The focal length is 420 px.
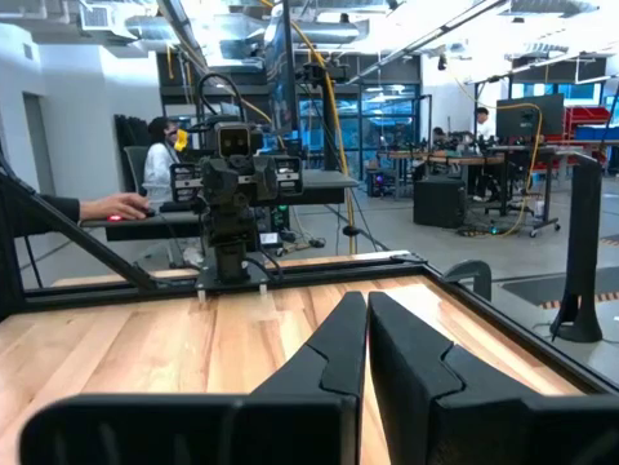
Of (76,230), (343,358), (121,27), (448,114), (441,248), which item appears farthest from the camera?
(448,114)

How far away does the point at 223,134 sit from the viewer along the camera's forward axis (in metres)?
0.604

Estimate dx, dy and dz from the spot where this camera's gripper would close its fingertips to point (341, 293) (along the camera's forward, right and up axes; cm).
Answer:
(62.8, 4.1, -8.9)

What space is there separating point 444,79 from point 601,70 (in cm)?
203.8

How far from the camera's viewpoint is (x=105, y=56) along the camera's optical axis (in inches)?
201.86

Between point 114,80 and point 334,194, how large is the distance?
5008 mm

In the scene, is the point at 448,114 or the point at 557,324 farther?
the point at 448,114

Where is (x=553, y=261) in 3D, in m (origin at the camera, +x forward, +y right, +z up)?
(3.463, 2.112, -0.251)

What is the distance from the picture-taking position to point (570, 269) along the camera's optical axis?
220.3 centimetres

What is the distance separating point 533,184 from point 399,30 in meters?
2.614

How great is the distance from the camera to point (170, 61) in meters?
5.157

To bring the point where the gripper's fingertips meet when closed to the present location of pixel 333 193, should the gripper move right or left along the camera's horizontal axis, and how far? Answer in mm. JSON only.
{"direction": "right", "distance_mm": 54}

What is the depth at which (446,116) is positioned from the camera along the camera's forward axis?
5.696 metres

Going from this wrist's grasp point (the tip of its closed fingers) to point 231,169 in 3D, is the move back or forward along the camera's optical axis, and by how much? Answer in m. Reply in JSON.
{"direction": "forward", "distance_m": 0.489}

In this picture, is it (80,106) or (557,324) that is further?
(80,106)

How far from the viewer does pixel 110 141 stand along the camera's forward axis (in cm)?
525.7

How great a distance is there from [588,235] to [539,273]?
118.0 cm

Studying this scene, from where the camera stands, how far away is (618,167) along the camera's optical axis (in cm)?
538.3

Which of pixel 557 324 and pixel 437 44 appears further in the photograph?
pixel 437 44

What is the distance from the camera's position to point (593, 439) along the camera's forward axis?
34mm

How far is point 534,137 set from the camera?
4.205 m

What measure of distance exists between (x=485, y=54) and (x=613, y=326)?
170.74 inches

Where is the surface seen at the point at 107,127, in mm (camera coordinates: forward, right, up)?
(5232, -2467, 1289)

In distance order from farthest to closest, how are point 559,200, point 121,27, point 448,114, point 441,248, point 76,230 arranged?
point 448,114
point 559,200
point 121,27
point 441,248
point 76,230

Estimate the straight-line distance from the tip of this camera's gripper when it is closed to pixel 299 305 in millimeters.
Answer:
594

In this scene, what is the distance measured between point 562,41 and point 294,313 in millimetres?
6239

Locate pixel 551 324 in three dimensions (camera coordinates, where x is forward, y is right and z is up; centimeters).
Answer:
(231.4, 139.8, -53.3)
